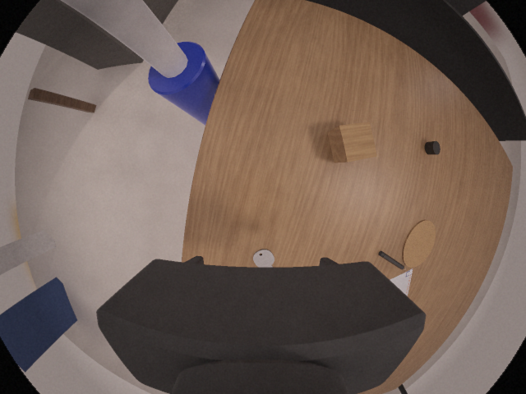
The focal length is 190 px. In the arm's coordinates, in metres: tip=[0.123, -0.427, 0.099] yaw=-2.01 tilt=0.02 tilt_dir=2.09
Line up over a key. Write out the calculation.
Key: at (264, 258)
Going straight down, the gripper lands at: (262, 231)
Error right in the picture ≈ 0.003 m
Error up in the picture ≈ -0.039 m
Picture right, in the arm's axes = (cos(yaw), sin(yaw)) = (cos(-2.01), sin(-2.01)) = (-0.425, -0.905)
Picture up, in the arm's axes = (-sin(yaw), cos(yaw)) = (0.905, -0.425)
Move = error right × picture right + error up × picture up = 0.003 × (-0.425, -0.905) + (-0.039) × (0.905, -0.425) = (-0.037, 0.014) m
New position = tip + move = (0.123, -0.427) + (-0.037, 0.014) = (0.086, -0.413) m
Length of the move = √((-0.037)² + 0.014²) = 0.040 m
Already lined up (within 0.02 m)? 0.040 ≥ 0.02, so no
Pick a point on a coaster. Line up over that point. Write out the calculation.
Coaster: at (418, 243)
Going straight down, the gripper lands at: (262, 231)
Error right in the picture ≈ 0.274 m
Error up in the picture ≈ -0.034 m
Picture right, in the arm's axes = (cos(yaw), sin(yaw)) = (cos(-2.01), sin(-2.01)) = (-0.425, -0.905)
Picture up, in the arm's axes = (-sin(yaw), cos(yaw)) = (0.905, -0.425)
Move = error right × picture right + error up × picture up = 0.274 × (-0.425, -0.905) + (-0.034) × (0.905, -0.425) = (-0.147, -0.234) m
New position = tip + move = (0.123, -0.427) + (-0.147, -0.234) = (-0.024, -0.661) m
Length of the move = √((-0.147)² + (-0.234)²) = 0.276 m
Already lined up (within 0.02 m)? 0.276 ≥ 0.02, so no
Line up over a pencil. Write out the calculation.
Pencil: at (391, 260)
Going straight down, the gripper lands at: (262, 231)
Error right in the picture ≈ 0.209 m
Error up in the picture ≈ -0.055 m
Picture right, in the arm's axes = (cos(yaw), sin(yaw)) = (cos(-2.01), sin(-2.01)) = (-0.425, -0.905)
Picture up, in the arm's axes = (-sin(yaw), cos(yaw)) = (0.905, -0.425)
Move = error right × picture right + error up × picture up = 0.209 × (-0.425, -0.905) + (-0.055) × (0.905, -0.425) = (-0.139, -0.166) m
New position = tip + move = (0.123, -0.427) + (-0.139, -0.166) = (-0.016, -0.593) m
Length of the move = √((-0.139)² + (-0.166)²) = 0.217 m
Already lined up (within 0.02 m)? 0.217 ≥ 0.02, so no
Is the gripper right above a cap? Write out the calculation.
Cap: at (432, 148)
Going straight down, the gripper lands at: (262, 231)
Error right in the picture ≈ 0.265 m
Error up in the picture ≈ 0.129 m
Picture right, in the arm's axes = (cos(yaw), sin(yaw)) = (cos(-2.01), sin(-2.01)) = (-0.425, -0.905)
Picture up, in the arm's axes = (-sin(yaw), cos(yaw)) = (0.905, -0.425)
Move = error right × picture right + error up × picture up = 0.265 × (-0.425, -0.905) + 0.129 × (0.905, -0.425) = (0.004, -0.295) m
New position = tip + move = (0.123, -0.427) + (0.004, -0.295) = (0.127, -0.722) m
Length of the move = √(0.004² + (-0.295)²) = 0.295 m
Lined up (within 0.02 m)? 0.295 ≥ 0.02, so no
